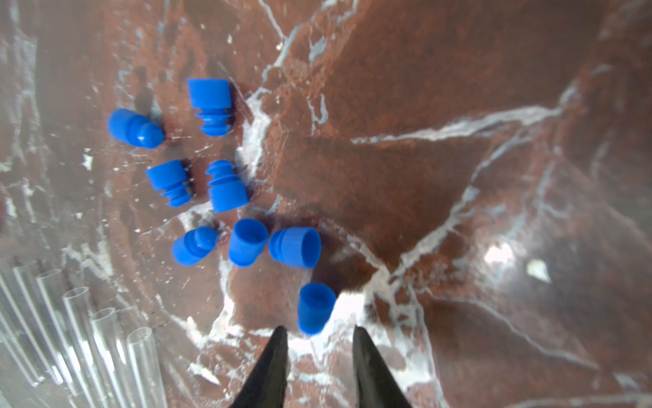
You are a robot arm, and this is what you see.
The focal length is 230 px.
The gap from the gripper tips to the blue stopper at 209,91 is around 10.2cm.
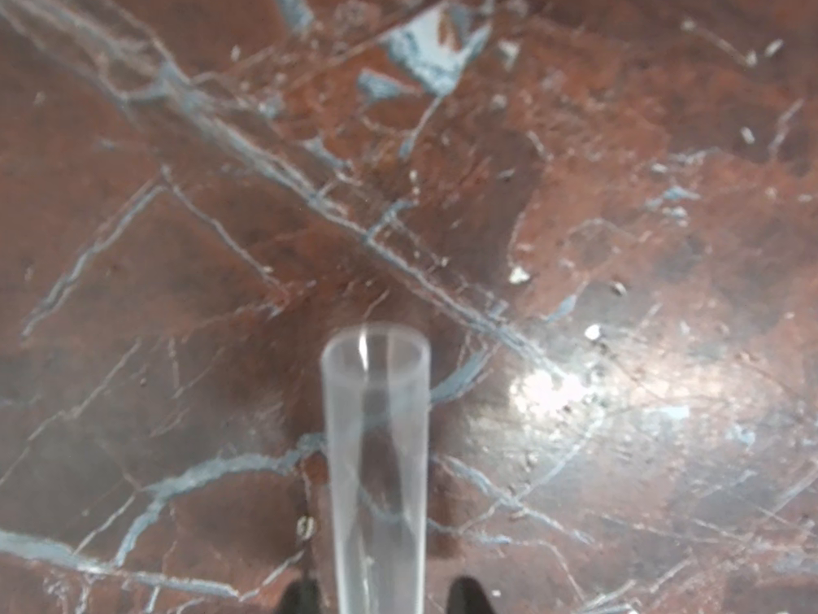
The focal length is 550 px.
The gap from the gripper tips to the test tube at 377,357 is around 4.3cm.
